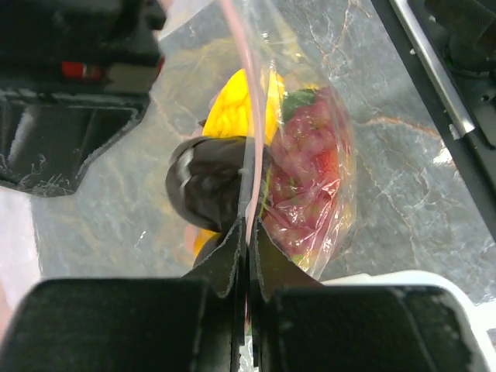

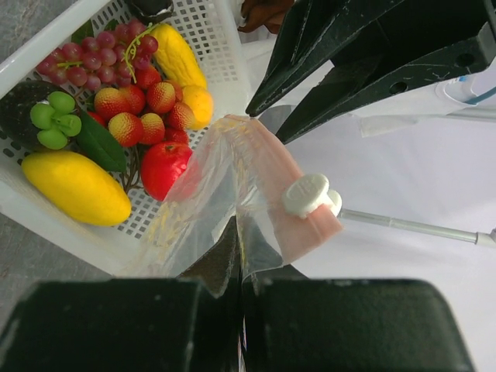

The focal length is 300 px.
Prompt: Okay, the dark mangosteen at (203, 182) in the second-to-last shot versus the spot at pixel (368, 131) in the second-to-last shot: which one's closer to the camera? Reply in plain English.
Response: Pretty sure it's the dark mangosteen at (203, 182) in the second-to-last shot.

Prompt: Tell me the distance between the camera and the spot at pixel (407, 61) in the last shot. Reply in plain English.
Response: Maybe 0.164 m.

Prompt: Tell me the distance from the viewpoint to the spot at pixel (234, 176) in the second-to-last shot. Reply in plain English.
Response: I'd say 0.155 m.

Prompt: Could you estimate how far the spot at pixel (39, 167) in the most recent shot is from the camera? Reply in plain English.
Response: Depth: 0.289 m.

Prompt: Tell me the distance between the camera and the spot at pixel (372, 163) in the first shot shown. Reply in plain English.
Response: Roughly 0.343 m.

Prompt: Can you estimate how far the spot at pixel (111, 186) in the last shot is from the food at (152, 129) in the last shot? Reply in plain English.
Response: The distance is about 0.083 m.

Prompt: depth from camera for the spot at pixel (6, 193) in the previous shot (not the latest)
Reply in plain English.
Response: Approximately 0.600 m.

